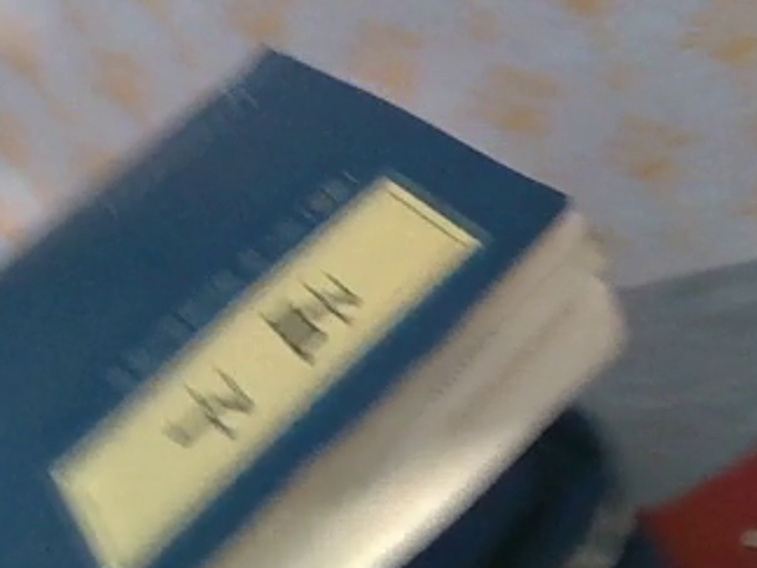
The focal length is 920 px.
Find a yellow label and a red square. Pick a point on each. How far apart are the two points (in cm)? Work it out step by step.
Yellow label: pixel (157, 459), depth: about 17.8 cm
Red square: pixel (739, 541), depth: about 42.3 cm
Difference across the image: about 23.2 cm
Depth difference = 42.3 - 17.8 = 24.5 cm
Distance = sqrt(difference across the image^2 + depth difference^2) = sqrt(23.2^2 + 24.5^2) = 33.7 cm
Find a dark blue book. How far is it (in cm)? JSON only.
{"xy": [139, 389], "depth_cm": 19.1}
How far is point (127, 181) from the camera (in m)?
0.238
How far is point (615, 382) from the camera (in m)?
0.579
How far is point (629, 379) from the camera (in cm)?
57.3
